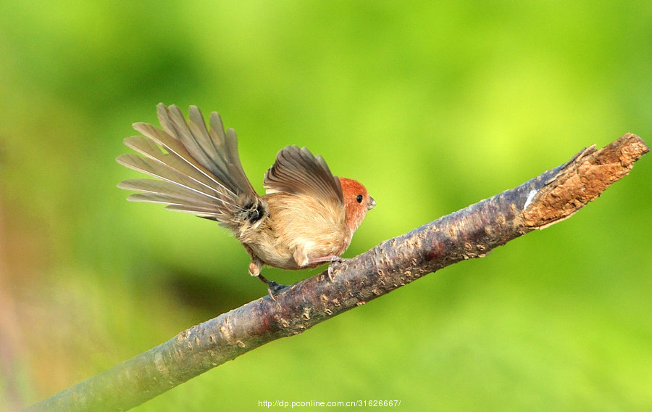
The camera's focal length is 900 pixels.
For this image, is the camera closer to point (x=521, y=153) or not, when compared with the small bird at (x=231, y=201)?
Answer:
No.
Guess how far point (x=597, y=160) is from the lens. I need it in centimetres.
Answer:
26.2 centimetres.
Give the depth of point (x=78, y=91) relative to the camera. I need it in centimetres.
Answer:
50.9 centimetres.
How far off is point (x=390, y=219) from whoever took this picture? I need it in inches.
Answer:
18.4 inches.
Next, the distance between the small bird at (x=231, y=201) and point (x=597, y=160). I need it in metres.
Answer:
0.150 metres.
